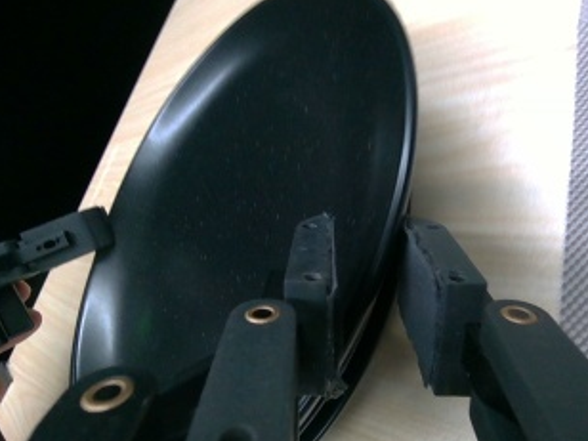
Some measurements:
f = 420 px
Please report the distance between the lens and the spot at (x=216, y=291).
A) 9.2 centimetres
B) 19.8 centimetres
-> B
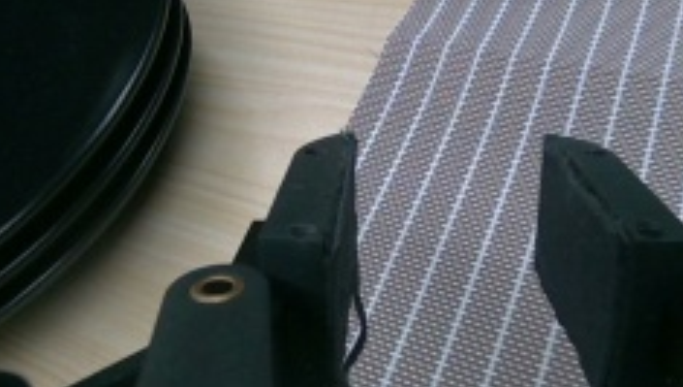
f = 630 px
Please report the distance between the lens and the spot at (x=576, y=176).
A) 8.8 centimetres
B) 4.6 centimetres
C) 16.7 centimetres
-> A
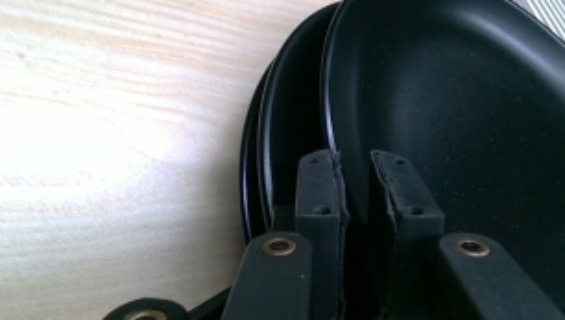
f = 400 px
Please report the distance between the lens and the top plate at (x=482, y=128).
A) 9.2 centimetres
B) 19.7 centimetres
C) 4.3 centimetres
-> B
